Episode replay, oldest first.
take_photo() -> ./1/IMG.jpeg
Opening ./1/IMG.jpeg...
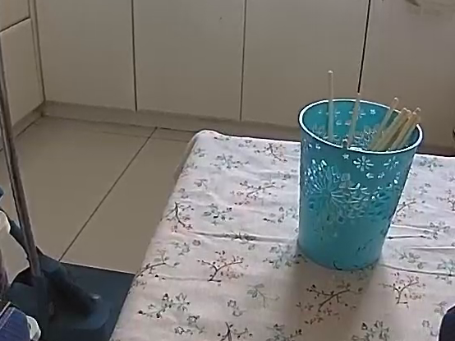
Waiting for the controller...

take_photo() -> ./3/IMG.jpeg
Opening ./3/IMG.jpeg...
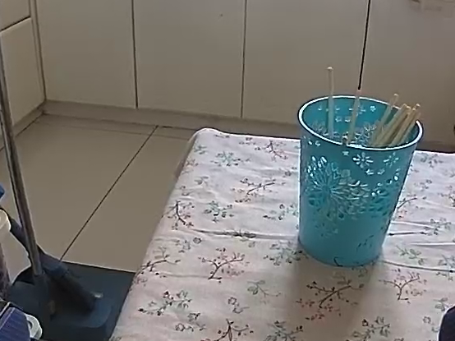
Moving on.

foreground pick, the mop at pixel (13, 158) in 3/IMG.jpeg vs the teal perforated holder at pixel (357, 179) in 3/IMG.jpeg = the teal perforated holder
